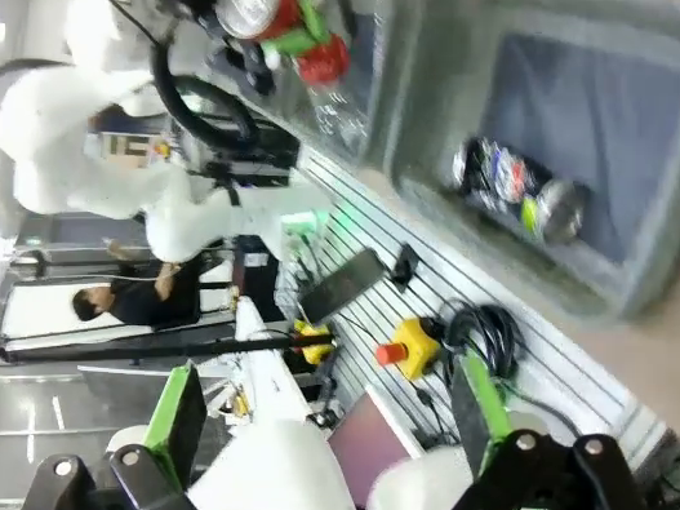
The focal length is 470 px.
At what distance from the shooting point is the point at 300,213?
109.8 centimetres

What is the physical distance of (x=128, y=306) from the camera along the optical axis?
2944mm

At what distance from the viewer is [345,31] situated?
2.218 ft

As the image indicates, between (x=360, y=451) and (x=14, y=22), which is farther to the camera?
(x=14, y=22)

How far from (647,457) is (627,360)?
20.0 centimetres

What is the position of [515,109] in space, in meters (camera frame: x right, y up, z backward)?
(0.169, 0.138, -0.411)

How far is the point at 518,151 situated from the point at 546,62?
0.293ft

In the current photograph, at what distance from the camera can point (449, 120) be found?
47.2cm

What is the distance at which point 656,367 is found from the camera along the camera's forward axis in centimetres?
29.6

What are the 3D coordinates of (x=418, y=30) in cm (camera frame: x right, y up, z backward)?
(7.7, 21.3, -40.6)

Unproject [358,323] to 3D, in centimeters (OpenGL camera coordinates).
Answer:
(3.8, -14.1, -95.5)

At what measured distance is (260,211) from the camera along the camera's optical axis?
107.0 cm

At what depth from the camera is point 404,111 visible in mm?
445

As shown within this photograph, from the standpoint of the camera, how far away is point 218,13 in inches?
13.04

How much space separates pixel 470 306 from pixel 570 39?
42.0 cm

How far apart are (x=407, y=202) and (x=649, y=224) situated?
9.18 inches

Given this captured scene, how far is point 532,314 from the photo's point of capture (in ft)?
1.892

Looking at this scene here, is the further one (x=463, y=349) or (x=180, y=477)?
(x=463, y=349)

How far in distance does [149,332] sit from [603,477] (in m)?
3.719

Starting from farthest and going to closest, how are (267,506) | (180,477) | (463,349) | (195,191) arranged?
(195,191) → (463,349) → (267,506) → (180,477)

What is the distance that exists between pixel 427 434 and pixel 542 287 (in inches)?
20.49

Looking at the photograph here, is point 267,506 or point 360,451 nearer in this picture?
point 267,506

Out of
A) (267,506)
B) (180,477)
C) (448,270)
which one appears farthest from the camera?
(448,270)
